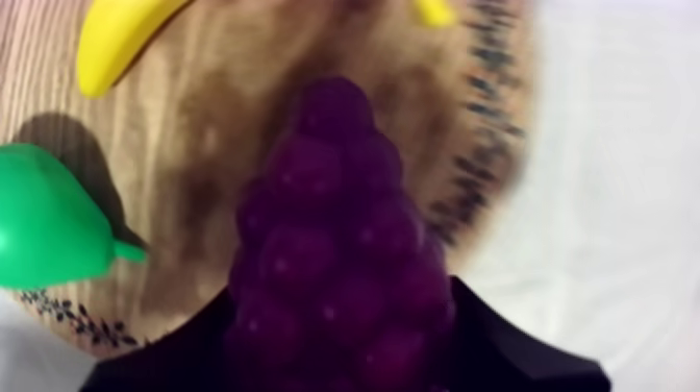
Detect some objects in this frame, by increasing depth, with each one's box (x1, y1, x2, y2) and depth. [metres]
yellow toy banana: [77, 0, 190, 97], 0.113 m
green toy pear: [0, 144, 145, 290], 0.120 m
round wooden board: [0, 0, 531, 358], 0.159 m

